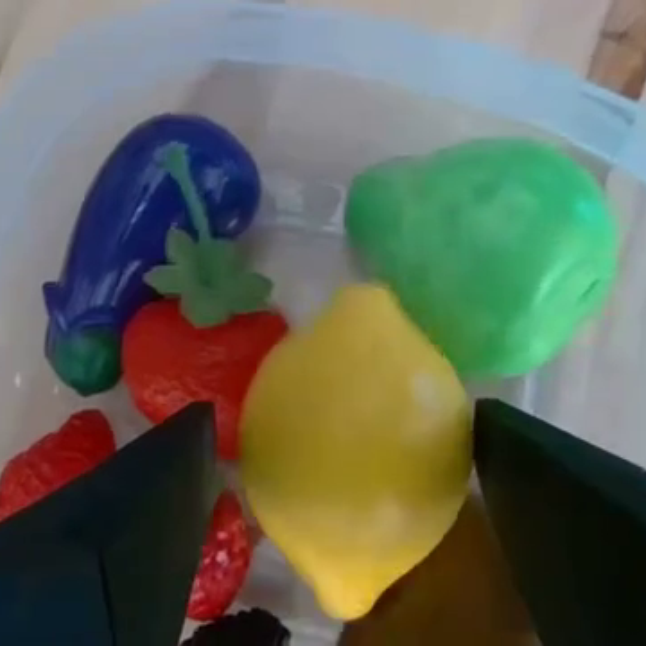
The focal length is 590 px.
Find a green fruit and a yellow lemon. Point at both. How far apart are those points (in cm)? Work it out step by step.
Green fruit: at (483, 243), depth ≈ 10.8 cm
Yellow lemon: at (359, 447), depth ≈ 8.9 cm
Offset across the image ≈ 4.2 cm
Depth offset = 10.8 - 8.9 = 1.9 cm
Total distance = √(offset across the image² + depth offset²) = √(4.2² + 1.9²) = 4.6 cm
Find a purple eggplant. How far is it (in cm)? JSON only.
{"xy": [142, 214], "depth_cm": 12.3}
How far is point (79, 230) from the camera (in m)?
0.13
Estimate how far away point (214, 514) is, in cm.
13.5
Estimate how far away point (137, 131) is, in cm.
12.6
